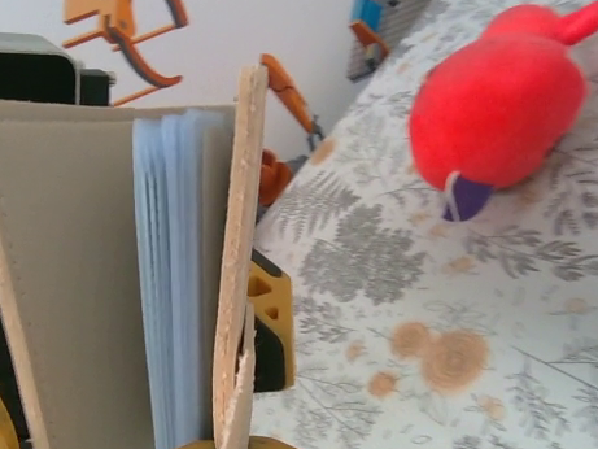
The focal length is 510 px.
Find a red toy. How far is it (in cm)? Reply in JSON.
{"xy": [501, 100], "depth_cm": 30.9}
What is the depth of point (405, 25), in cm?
72.5
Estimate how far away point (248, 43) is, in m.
0.663
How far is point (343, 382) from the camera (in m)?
0.405
